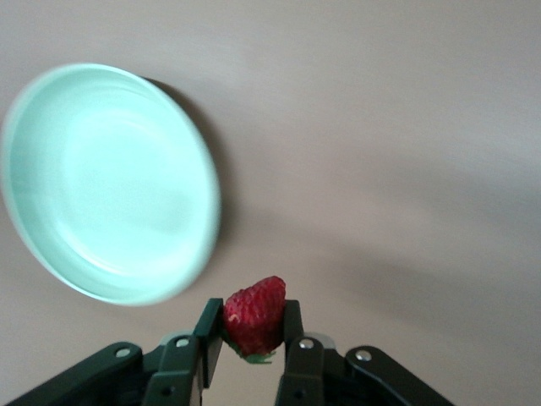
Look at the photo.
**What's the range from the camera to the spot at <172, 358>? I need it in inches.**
Approx. 4 in.

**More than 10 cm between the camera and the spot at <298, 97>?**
Yep.

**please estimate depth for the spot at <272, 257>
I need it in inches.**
Approx. 11 in.

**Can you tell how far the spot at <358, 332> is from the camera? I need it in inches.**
Approx. 11 in.

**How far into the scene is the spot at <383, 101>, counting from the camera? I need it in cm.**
Approx. 23 cm.

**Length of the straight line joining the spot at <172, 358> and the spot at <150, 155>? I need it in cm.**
Approx. 20 cm.

